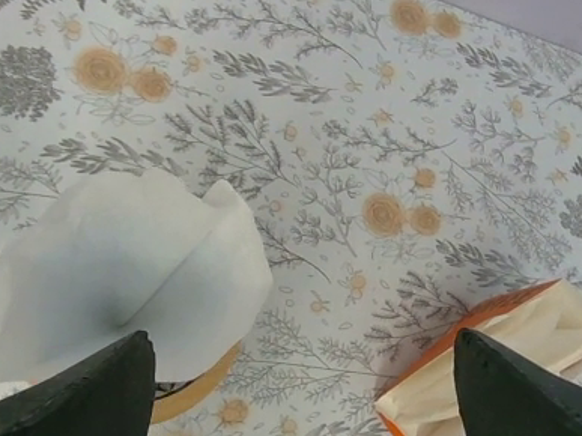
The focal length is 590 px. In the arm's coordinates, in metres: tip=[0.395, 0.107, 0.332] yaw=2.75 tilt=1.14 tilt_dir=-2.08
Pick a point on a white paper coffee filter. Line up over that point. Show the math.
White paper coffee filter: pixel (130, 272)
Spot straight below the gripper: (202, 397)
Gap right in the picture ≈ -0.051 m
Gap up in the picture ≈ 0.052 m
Picture right, in the arm's axes = (cos(yaw), sin(yaw)) = (cos(2.75), sin(2.75)) = (-0.924, 0.382)
Picture up, in the arm's axes = (-sin(yaw), cos(yaw)) = (-0.382, -0.924)
Move = gap right × picture right + gap up × picture up = -0.051 × (-0.924, 0.382) + 0.052 × (-0.382, -0.924) = (0.027, -0.068) m
Target = tip + move = (0.395, 0.107) + (0.027, -0.068) = (0.422, 0.039) m
Distance to move = √(0.027² + (-0.068)²) = 0.073 m
Already lined up (within 0.02 m)? 0.073 ≥ 0.02, so no
